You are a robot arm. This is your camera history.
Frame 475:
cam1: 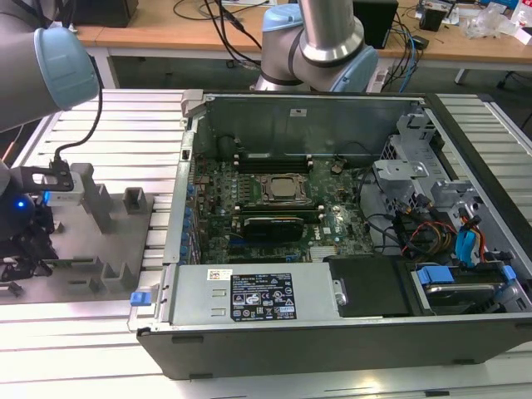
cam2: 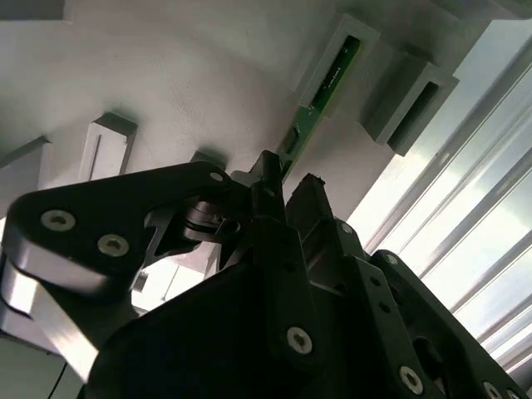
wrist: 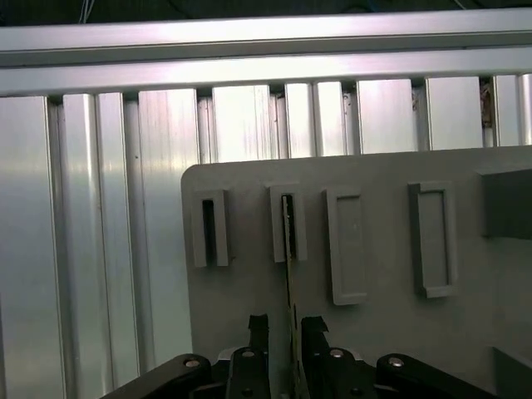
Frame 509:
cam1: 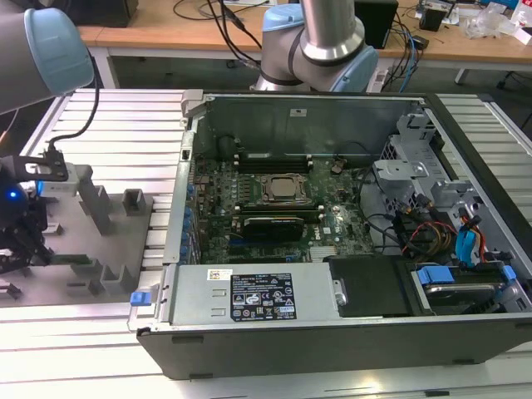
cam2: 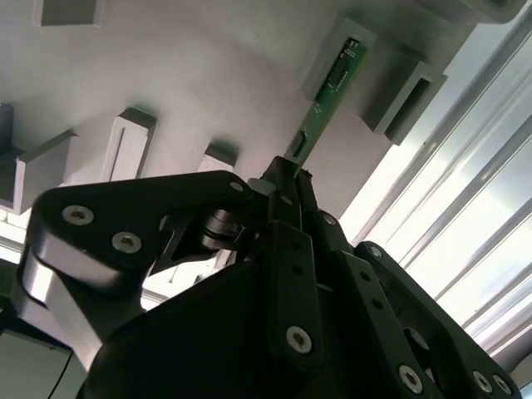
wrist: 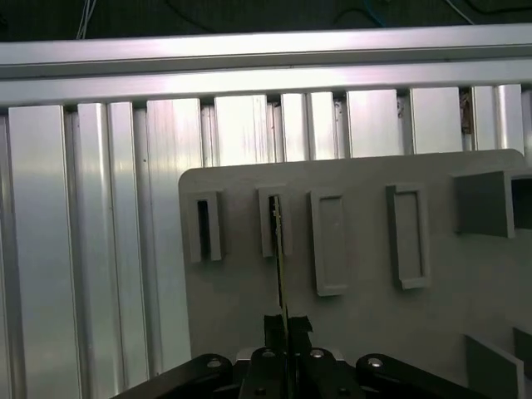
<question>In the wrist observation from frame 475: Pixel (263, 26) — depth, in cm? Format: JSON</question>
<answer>{"estimate_cm": 17.8}</answer>
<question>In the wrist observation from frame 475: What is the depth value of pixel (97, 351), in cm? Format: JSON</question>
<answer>{"estimate_cm": 17.6}</answer>
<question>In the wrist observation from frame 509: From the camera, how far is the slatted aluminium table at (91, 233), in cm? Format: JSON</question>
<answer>{"estimate_cm": 19.3}</answer>
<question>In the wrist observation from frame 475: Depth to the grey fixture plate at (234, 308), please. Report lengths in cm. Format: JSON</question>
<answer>{"estimate_cm": 17.1}</answer>
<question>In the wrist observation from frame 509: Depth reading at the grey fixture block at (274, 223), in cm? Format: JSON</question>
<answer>{"estimate_cm": 17.7}</answer>
